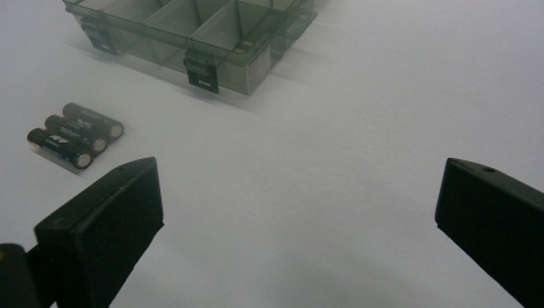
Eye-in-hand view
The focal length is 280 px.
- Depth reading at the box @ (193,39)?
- About 20.2 cm
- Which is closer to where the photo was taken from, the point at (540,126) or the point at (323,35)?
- The point at (540,126)
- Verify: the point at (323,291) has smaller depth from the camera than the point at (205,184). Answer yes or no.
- Yes
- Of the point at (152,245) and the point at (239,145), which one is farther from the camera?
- The point at (239,145)
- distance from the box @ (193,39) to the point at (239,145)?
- About 8.5 cm
